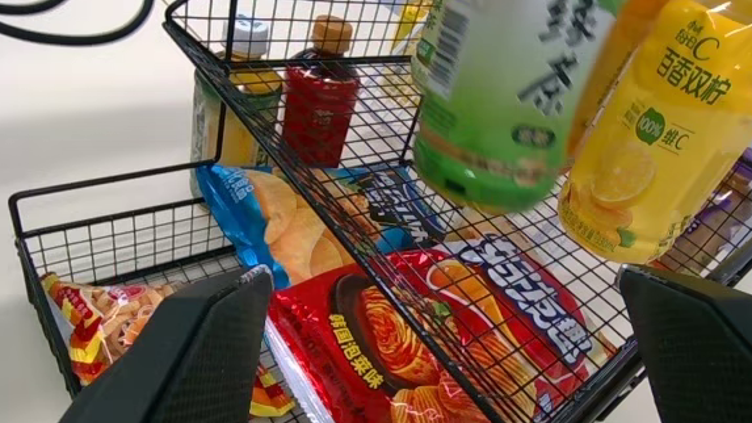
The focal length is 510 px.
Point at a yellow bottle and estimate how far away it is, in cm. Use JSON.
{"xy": [671, 125], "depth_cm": 20.8}
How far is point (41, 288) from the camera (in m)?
0.256
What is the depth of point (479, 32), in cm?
17.5
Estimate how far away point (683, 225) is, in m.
0.236
